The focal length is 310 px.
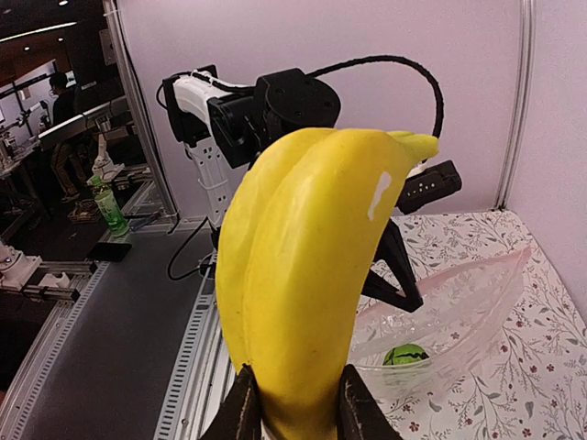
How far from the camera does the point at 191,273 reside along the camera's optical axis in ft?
2.45

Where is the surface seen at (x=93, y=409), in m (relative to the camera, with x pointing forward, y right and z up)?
(0.445, -0.396, -0.375)

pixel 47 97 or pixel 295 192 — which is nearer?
pixel 295 192

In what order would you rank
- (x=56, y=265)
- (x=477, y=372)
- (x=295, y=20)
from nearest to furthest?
(x=477, y=372), (x=295, y=20), (x=56, y=265)

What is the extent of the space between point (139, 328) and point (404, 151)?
69.9cm

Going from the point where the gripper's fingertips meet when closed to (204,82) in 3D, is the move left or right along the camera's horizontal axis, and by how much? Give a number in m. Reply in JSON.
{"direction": "left", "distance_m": 0.132}

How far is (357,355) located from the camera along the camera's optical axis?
52.0cm

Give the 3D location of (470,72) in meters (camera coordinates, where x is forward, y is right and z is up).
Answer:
(0.644, 0.440, 0.365)

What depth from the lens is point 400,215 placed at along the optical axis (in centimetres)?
83.8

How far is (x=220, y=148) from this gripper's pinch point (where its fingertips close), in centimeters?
26.2

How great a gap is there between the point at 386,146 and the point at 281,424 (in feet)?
0.29

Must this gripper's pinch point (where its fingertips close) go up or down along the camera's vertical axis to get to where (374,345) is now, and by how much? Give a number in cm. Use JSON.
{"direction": "down", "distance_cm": 18.1}

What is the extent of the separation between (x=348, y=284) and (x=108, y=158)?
1518 millimetres

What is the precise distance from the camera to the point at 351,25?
610 mm

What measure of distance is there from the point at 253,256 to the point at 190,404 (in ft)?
1.72

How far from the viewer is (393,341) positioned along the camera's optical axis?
530 millimetres

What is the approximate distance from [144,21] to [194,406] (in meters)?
0.85

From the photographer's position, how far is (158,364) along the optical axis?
0.54m

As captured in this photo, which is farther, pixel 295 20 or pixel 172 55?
pixel 172 55

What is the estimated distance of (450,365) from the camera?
467 mm

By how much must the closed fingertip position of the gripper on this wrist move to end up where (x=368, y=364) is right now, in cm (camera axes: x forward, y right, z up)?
(40.5, 12.7, -20.5)

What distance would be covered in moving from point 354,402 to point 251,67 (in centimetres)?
74.5

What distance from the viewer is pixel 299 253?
0.07 m

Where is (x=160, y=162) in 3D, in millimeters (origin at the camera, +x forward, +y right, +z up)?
(838, -390, 160)

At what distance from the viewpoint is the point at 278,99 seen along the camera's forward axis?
21.6cm

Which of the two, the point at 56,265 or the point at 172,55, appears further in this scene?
the point at 56,265

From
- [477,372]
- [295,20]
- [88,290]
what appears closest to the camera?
[477,372]
